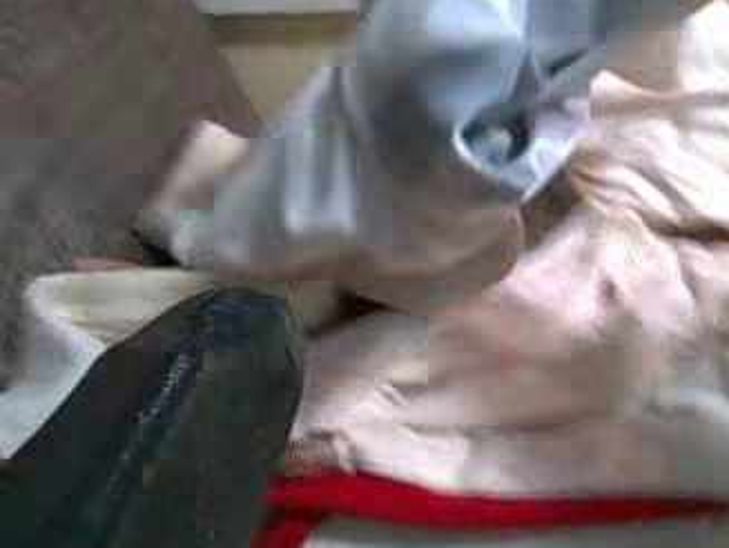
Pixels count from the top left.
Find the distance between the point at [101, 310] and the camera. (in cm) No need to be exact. 38
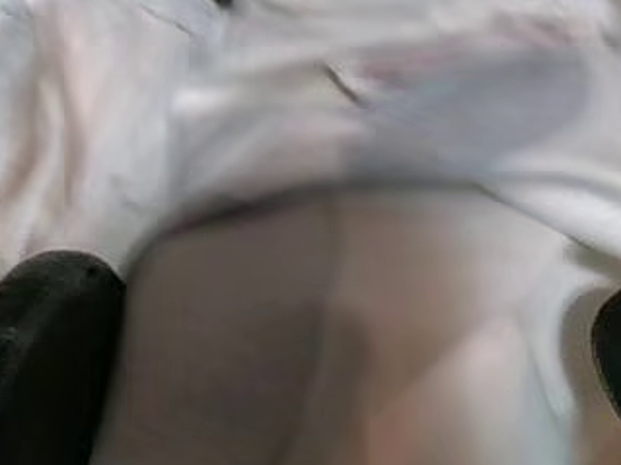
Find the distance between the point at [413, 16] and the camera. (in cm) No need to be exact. 17
